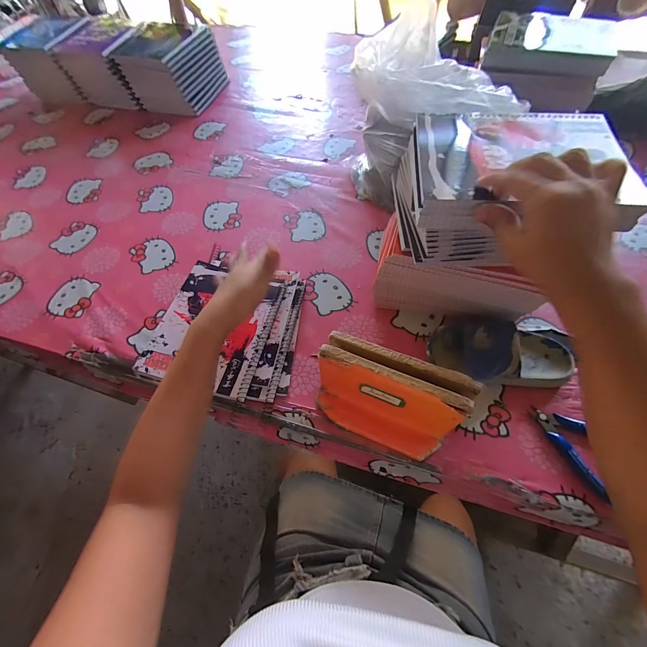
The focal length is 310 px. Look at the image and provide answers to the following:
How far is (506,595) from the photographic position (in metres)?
0.939

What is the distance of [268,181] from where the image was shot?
2.187 feet

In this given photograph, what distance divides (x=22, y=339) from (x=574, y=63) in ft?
3.416

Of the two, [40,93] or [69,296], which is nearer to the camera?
[69,296]

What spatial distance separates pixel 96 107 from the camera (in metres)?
0.837

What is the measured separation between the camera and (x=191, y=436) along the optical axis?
319mm

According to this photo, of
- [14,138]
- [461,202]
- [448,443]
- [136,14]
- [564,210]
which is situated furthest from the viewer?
[136,14]

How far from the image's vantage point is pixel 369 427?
36.8cm

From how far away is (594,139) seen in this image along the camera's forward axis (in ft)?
1.150

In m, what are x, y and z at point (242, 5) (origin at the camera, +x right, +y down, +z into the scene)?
(-0.437, -1.681, 1.752)

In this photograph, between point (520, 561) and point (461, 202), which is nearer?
point (461, 202)

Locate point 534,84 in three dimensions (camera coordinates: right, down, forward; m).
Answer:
(0.400, -0.453, 0.650)

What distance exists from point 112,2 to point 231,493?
2.433m

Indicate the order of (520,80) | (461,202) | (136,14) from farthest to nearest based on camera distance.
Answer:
(136,14), (520,80), (461,202)

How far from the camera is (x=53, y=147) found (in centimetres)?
75.0

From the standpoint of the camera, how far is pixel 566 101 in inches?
25.45

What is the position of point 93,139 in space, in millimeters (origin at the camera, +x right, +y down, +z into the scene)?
(-571, -452, 775)

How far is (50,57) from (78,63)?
0.188ft

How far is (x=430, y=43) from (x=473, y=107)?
11.3 cm

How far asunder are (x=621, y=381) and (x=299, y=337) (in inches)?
13.28

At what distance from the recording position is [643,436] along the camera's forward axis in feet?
0.772

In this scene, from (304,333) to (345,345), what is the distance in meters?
0.139
